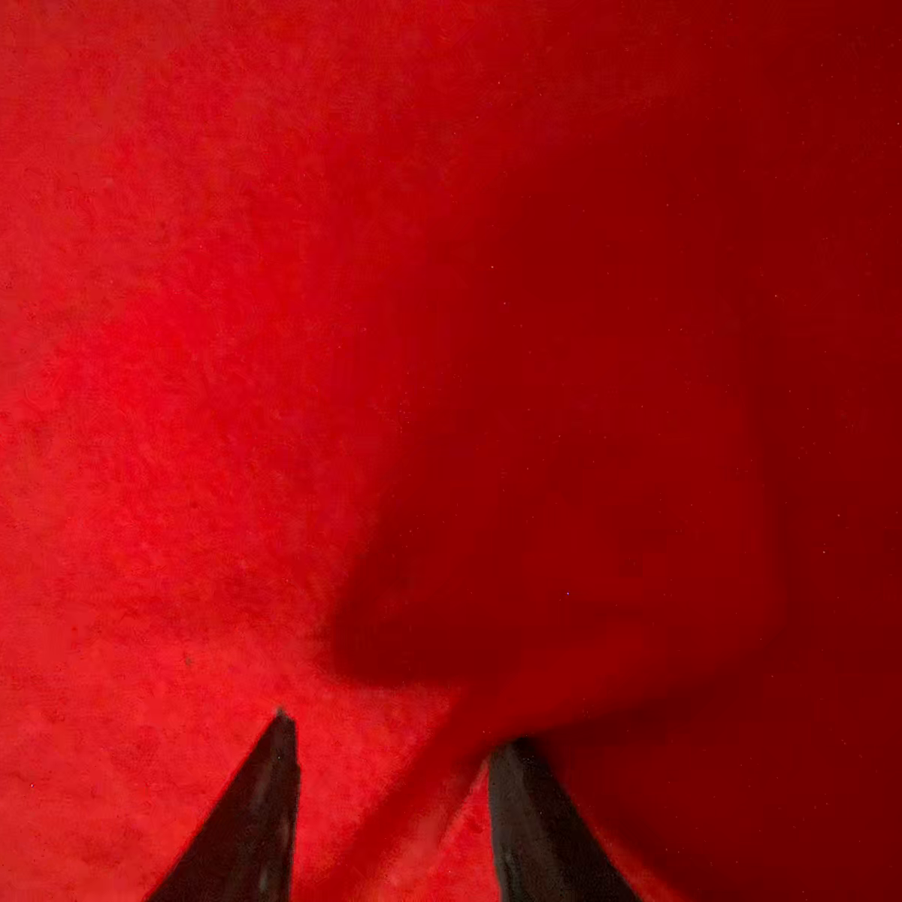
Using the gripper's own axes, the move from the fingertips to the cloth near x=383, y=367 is 0.1 centimetres to the left, 5.8 centimetres up and 2.9 centimetres forward.
